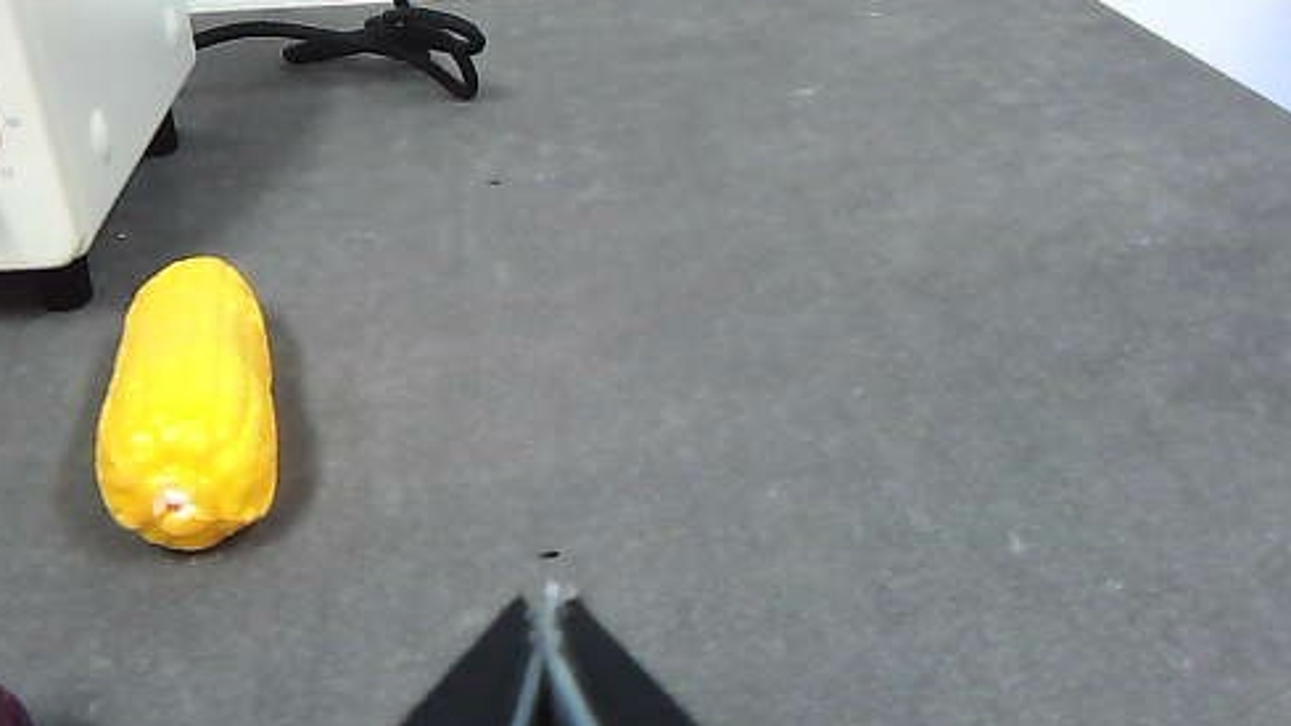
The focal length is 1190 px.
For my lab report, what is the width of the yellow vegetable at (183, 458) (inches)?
1.7
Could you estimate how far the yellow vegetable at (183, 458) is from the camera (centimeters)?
29.7
